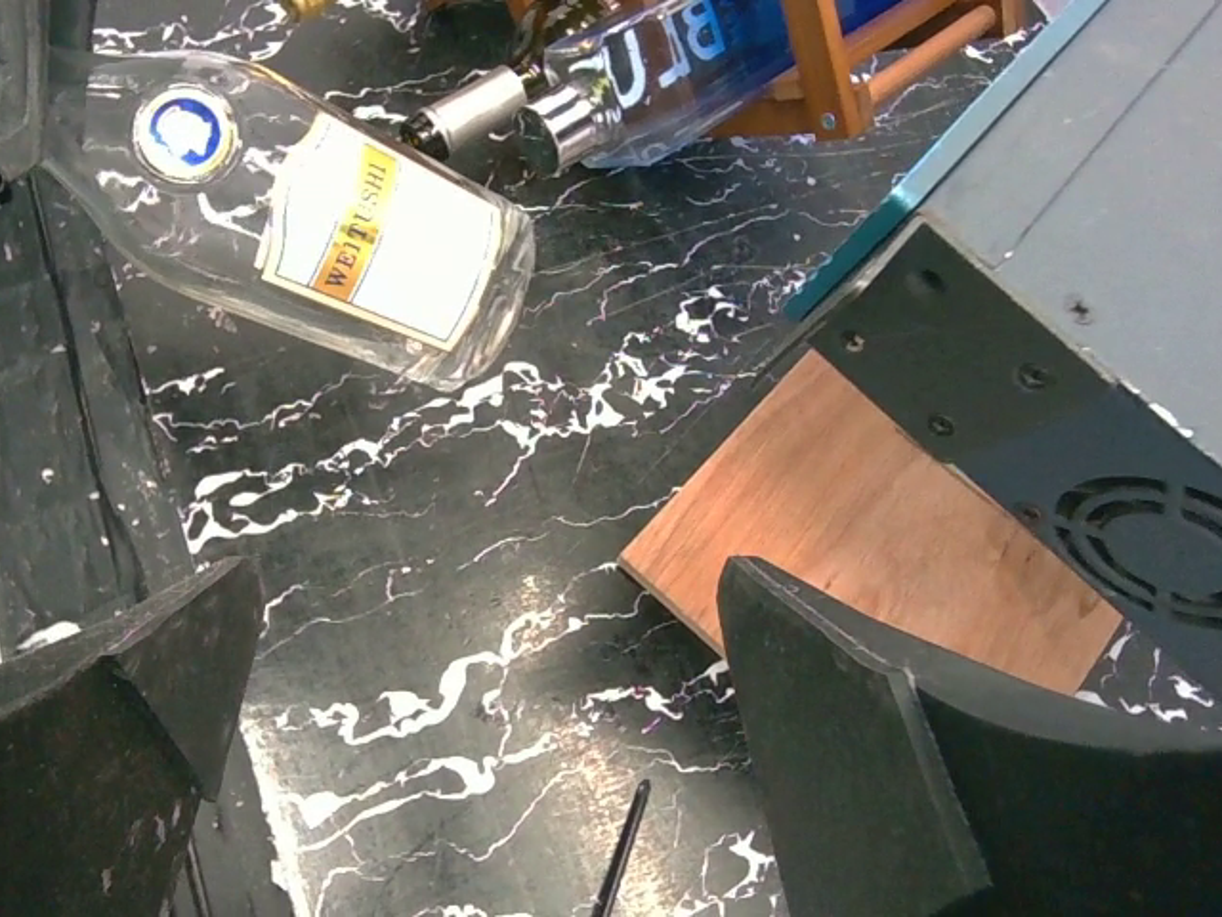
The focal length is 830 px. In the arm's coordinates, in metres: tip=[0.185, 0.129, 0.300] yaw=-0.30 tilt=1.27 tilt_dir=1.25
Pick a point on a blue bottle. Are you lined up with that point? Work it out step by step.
Blue bottle: at (652, 75)
Going straight down, the gripper lands at: (447, 725)
Error right in the picture ≈ 0.098 m
Error up in the picture ≈ 0.307 m
Picture right, in the arm's axes = (cos(yaw), sin(yaw)) = (cos(-0.30), sin(-0.30)) = (0.955, -0.296)
Picture up, in the arm's axes = (-sin(yaw), cos(yaw)) = (0.296, 0.955)
Move = error right * picture right + error up * picture up = 0.098 * (0.955, -0.296) + 0.307 * (0.296, 0.955) = (0.184, 0.264) m
Goal = tip + move = (0.185, 0.129) + (0.184, 0.264) = (0.369, 0.393) m
Length of the move = sqrt(0.184^2 + 0.264^2) = 0.322 m
Lined up (within 0.02 m)? 0.322 >= 0.02, so no
